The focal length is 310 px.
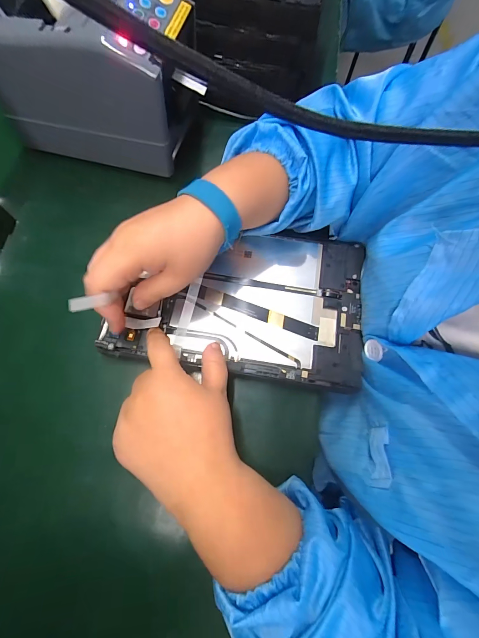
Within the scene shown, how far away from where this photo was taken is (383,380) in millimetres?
239

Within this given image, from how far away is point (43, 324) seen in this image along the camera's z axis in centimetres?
30.1

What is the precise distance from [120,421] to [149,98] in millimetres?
278

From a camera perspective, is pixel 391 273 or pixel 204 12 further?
pixel 204 12

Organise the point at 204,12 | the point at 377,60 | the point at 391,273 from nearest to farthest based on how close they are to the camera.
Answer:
the point at 391,273
the point at 204,12
the point at 377,60

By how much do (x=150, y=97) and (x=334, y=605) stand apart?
1.318ft

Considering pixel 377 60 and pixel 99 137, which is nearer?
pixel 99 137

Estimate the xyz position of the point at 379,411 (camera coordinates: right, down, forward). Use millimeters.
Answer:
(107, 70, 234)

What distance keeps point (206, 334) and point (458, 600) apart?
9.02 inches

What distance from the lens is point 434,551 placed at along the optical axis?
16.8cm

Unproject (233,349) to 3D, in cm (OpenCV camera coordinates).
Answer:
(-0.6, 2.8, 27.6)

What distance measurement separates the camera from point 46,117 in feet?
1.07

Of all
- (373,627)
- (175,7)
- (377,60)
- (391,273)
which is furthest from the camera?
(377,60)

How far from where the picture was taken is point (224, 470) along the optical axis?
7.87 inches

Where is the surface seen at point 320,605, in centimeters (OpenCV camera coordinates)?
(4.7, 16.7, 17.9)

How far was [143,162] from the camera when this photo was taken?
346mm

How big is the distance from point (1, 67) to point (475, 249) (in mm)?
420

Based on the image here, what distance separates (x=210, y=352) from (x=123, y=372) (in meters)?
0.11

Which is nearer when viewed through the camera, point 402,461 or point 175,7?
point 402,461

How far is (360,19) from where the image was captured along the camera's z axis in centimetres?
86.7

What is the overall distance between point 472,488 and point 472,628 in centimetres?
6.3

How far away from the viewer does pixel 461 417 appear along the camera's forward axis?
17.1 cm

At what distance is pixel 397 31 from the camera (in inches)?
35.62
